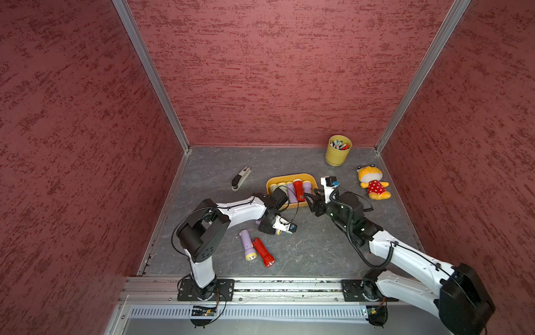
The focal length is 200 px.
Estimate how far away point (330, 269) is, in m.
0.811
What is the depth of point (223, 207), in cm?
53.1
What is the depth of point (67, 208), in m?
0.550
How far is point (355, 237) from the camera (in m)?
0.606
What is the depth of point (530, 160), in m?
0.532
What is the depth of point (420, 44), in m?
0.826
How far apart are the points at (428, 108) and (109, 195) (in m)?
1.302
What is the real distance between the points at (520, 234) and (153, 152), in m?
1.322
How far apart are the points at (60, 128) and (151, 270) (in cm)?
58.6
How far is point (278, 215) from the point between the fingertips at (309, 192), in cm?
15.8
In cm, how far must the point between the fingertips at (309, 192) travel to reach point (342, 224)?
18.9
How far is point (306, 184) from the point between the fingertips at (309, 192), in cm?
21.1
